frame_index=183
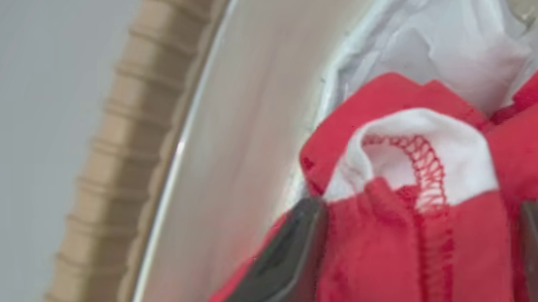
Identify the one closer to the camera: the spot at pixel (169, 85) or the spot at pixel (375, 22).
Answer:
the spot at pixel (169, 85)
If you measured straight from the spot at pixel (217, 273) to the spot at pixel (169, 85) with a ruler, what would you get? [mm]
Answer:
57 millimeters
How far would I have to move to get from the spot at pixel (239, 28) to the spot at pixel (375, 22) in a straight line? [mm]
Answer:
42 millimeters
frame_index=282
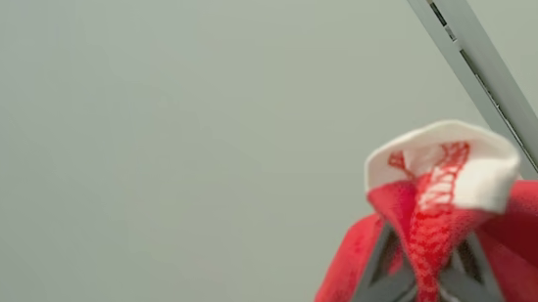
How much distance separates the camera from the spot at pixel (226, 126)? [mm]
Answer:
593 millimeters
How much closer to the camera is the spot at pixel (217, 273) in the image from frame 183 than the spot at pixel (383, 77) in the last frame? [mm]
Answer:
493 millimeters
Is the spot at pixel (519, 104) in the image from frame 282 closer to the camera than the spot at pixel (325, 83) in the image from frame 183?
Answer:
no
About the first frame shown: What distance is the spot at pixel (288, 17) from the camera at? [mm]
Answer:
148 millimeters
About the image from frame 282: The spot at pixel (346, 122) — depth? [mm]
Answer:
622 millimeters
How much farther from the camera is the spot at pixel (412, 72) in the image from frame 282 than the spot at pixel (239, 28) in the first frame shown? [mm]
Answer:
511 millimeters
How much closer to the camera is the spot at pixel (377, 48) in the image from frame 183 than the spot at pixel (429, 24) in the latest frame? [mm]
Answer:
506 millimeters
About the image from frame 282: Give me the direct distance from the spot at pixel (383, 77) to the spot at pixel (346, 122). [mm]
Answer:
84 millimeters
